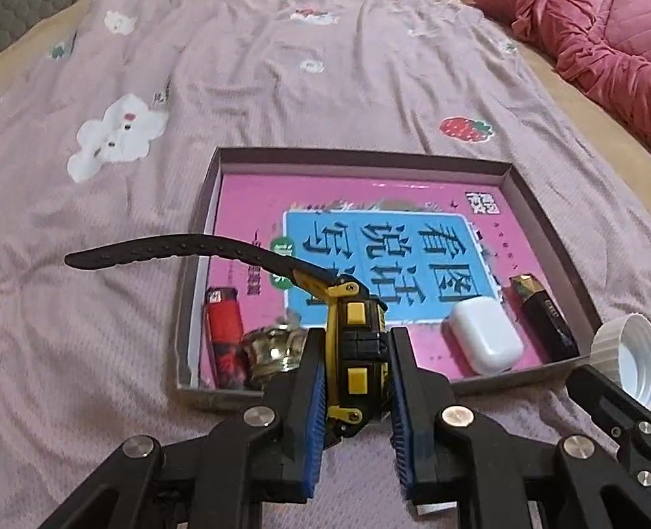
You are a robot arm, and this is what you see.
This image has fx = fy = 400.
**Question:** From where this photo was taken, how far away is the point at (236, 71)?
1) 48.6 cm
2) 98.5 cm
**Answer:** 1) 48.6 cm

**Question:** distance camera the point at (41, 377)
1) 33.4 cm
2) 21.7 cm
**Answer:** 2) 21.7 cm

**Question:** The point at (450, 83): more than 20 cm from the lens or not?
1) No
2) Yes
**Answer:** 2) Yes

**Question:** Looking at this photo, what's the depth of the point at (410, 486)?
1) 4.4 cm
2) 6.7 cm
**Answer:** 2) 6.7 cm

